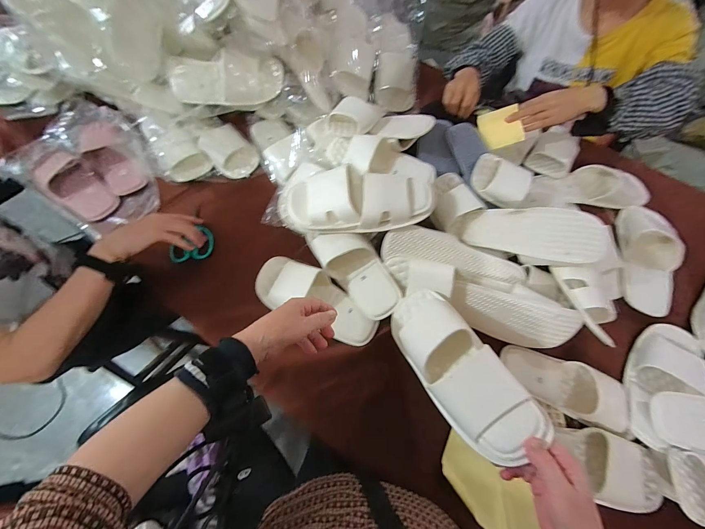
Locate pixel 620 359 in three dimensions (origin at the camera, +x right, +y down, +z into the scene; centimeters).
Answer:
(49.6, 17.5, 55.1)

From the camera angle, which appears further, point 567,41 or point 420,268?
point 567,41

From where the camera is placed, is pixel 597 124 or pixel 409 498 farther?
pixel 597 124

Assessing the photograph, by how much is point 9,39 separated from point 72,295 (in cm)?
66.0

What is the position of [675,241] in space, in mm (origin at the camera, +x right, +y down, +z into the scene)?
(666, -47, 615)

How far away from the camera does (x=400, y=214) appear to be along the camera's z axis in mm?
545

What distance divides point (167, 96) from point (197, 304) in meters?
0.49

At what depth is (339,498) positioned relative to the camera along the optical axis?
354mm

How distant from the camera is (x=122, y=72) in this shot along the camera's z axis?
688mm

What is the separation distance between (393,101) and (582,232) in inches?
21.91

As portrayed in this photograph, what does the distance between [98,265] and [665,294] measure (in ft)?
3.50

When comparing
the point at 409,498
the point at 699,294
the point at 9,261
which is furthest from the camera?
the point at 699,294

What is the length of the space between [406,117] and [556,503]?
2.238 ft

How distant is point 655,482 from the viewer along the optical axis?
460 millimetres

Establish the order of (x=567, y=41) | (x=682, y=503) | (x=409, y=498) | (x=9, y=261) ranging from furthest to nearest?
(x=567, y=41) → (x=9, y=261) → (x=682, y=503) → (x=409, y=498)

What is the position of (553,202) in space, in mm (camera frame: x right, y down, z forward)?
(456, -140, 676)

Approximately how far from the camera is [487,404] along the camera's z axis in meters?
0.39

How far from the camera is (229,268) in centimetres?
70.6

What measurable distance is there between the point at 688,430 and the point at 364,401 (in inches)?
20.21

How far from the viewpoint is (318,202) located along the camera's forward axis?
0.55 m

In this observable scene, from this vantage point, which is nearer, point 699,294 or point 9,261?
point 9,261

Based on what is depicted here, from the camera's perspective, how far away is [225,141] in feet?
2.35

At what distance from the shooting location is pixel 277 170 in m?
0.69
